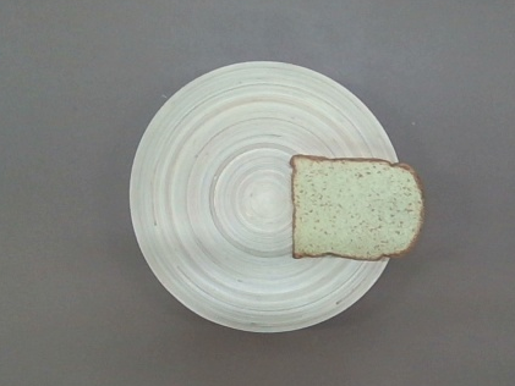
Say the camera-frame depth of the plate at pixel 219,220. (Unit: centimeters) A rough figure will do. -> 55 cm
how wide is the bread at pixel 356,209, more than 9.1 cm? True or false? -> true
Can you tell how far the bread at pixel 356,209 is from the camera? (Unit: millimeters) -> 513 mm
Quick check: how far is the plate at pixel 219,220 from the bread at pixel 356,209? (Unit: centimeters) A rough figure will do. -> 16 cm
